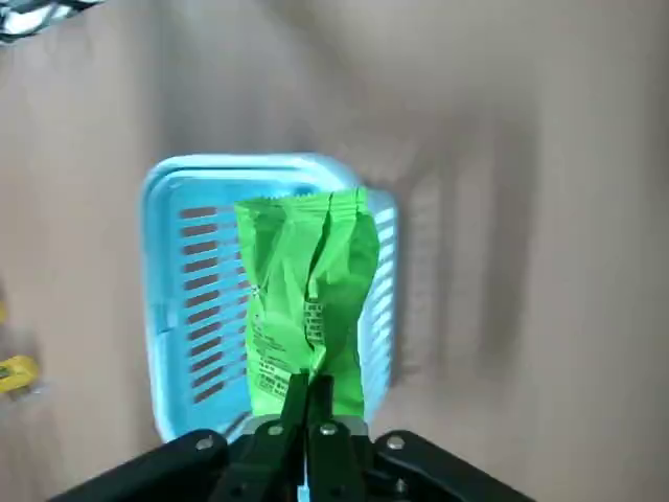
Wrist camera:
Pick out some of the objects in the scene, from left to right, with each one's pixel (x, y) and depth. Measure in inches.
yellow plastic object: [17, 372], 34.7 in
blue plastic basket: [197, 287], 17.3 in

